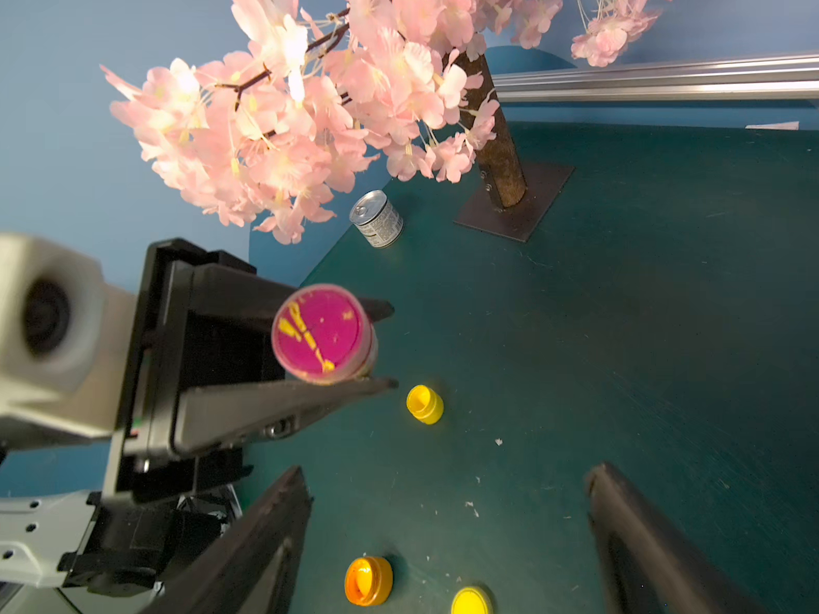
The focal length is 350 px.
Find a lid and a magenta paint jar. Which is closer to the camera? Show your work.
Lid: at (369, 203), depth ≈ 62.6 cm
Magenta paint jar: at (324, 342), depth ≈ 13.0 cm
Compare the depths: 13.0 < 62.6
Closer to the camera: magenta paint jar
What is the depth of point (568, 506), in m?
0.303
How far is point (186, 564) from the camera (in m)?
0.378
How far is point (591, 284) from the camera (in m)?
0.410
